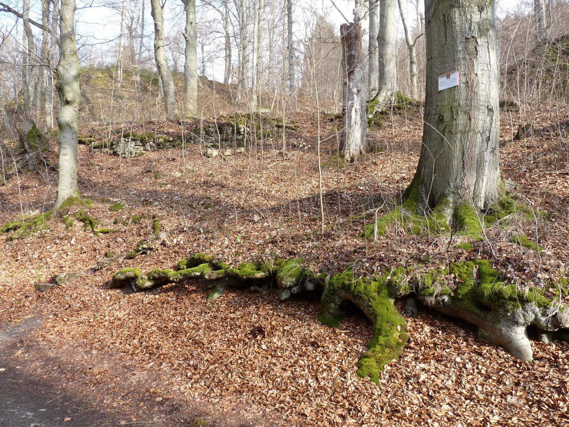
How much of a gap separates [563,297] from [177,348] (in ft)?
14.3

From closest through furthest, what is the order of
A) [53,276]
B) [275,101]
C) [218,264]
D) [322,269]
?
1. [322,269]
2. [218,264]
3. [53,276]
4. [275,101]

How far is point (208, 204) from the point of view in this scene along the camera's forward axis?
8.80m

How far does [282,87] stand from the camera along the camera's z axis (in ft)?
41.1

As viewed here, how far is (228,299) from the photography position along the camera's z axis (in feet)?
17.3

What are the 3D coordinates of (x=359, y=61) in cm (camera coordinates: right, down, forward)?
(198, -403, 906)

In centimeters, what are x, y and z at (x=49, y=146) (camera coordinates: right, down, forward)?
(-981, -281, 1427)

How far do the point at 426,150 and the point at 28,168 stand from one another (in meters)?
14.6

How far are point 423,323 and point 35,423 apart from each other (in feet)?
13.4

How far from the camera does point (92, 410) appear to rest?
3.52 metres

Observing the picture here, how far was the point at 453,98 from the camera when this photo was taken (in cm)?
462

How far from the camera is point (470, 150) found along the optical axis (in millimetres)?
4609

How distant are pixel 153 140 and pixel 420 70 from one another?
1346cm

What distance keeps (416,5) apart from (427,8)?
1788 centimetres

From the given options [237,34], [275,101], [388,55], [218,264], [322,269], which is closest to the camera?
[322,269]

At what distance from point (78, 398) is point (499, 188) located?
588cm

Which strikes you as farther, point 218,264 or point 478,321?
point 218,264

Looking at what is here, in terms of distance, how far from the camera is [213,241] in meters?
6.55

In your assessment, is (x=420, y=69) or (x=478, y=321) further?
(x=420, y=69)

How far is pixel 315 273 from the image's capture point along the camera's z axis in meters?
4.52

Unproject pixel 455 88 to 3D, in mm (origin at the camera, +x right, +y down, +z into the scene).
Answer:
(2299, -1681, 4613)

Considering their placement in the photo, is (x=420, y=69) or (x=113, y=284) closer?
(x=113, y=284)

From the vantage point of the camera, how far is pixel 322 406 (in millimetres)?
3176
